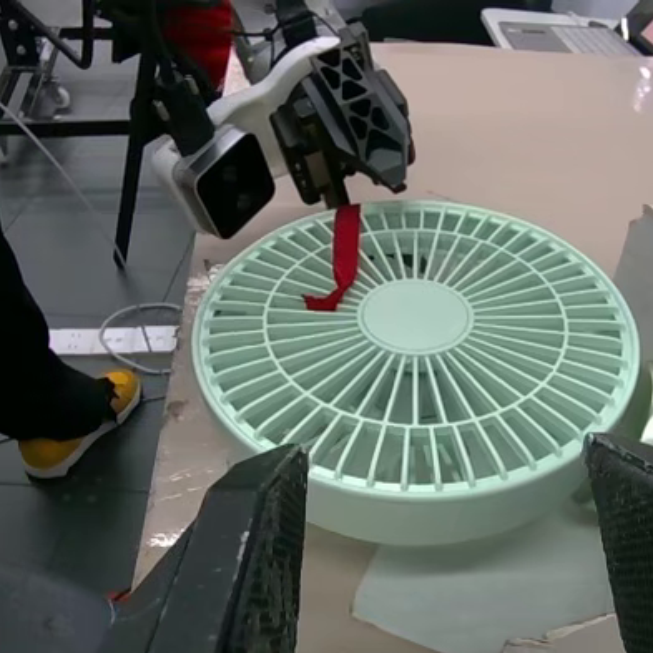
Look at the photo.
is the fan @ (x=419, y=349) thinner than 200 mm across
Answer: yep
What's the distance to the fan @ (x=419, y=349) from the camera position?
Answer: 20.7 cm
